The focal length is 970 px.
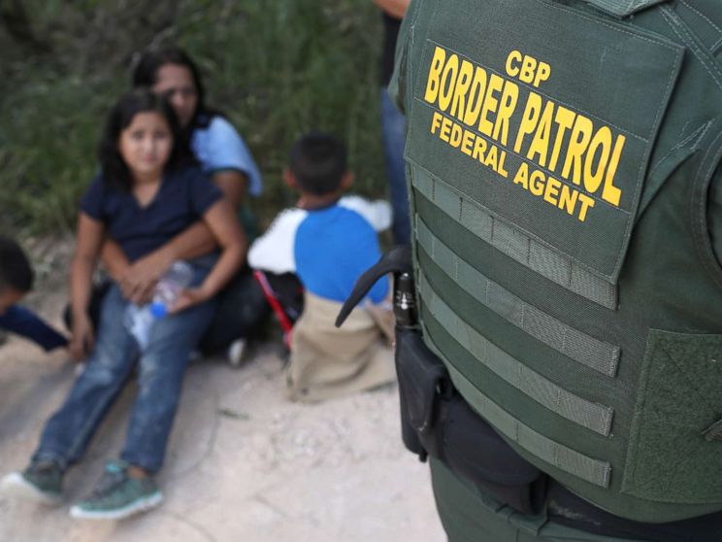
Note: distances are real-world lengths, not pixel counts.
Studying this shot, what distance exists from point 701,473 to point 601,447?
0.42ft

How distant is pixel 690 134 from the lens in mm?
983

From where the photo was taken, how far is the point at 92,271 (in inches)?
136

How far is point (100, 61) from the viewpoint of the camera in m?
5.10

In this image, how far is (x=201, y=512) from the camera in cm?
281

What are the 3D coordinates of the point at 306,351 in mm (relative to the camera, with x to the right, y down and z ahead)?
(-179, 262, 3173)

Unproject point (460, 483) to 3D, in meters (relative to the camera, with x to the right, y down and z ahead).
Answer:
(0.16, 0.34, 1.56)

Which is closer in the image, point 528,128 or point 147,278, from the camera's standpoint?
point 528,128

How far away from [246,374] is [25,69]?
2579 millimetres

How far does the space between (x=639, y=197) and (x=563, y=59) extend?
0.20m

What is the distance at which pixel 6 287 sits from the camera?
3079 mm

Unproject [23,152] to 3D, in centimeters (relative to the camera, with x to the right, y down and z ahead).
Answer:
(-156, -55, 454)

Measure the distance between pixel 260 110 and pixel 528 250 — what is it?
11.3 ft

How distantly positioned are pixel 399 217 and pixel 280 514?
1.27 meters

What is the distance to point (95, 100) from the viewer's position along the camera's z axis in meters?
4.65

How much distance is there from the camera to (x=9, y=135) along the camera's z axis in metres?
4.69

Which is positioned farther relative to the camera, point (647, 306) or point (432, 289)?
point (432, 289)

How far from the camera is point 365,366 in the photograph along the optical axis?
325cm

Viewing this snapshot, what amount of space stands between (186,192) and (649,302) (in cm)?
248

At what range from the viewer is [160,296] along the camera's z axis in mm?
3300

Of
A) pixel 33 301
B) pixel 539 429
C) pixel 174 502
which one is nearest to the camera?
pixel 539 429

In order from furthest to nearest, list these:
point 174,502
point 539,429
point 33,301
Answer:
point 33,301, point 174,502, point 539,429
